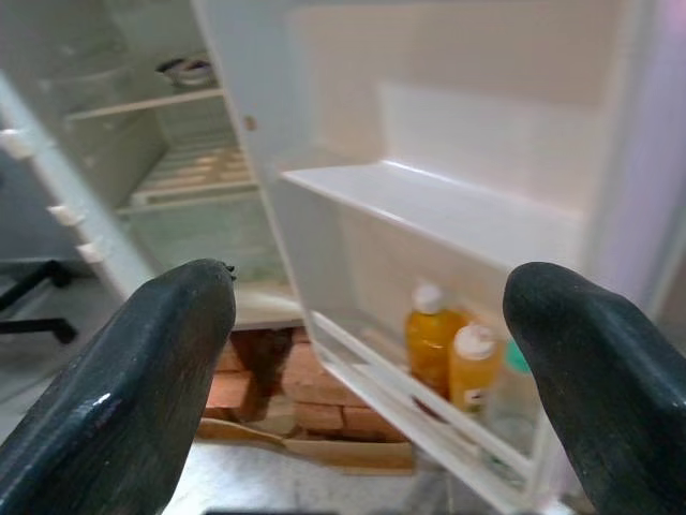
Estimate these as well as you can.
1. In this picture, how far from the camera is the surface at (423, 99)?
15.2 inches.
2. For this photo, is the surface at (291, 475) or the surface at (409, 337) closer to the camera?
The surface at (409, 337).
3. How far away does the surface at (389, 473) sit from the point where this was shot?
32.8 inches.
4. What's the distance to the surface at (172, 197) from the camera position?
31.0 inches.
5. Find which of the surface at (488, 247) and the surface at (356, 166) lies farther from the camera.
The surface at (356, 166).
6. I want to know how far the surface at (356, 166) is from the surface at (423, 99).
3.9 inches.
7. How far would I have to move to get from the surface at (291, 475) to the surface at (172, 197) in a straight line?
22.7 inches.
